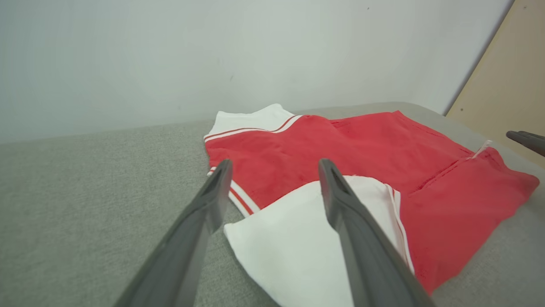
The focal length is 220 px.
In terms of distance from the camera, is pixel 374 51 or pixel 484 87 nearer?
pixel 374 51

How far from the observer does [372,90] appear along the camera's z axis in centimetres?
75.1

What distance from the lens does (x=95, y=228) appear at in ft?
0.467

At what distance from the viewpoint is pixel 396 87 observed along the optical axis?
805mm

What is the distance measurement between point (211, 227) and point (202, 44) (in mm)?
447

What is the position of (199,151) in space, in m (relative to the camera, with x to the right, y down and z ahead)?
(-0.080, -0.002, 0.238)

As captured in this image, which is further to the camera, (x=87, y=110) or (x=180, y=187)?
(x=87, y=110)

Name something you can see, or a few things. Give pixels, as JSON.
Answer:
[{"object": "folded white sleeve", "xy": [300, 249]}]

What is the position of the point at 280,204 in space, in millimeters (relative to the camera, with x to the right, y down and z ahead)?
(7, 43, 181)

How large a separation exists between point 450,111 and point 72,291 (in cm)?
153.3

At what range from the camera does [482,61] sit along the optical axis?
99.4 cm

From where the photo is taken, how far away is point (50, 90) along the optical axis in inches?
14.01

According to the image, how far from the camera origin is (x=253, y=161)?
0.227 m

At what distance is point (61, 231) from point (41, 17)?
1.221 feet

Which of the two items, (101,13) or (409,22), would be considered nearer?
(101,13)

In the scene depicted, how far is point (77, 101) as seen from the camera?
15.08 inches

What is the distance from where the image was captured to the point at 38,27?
1.019ft

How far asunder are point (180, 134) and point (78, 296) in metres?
0.189
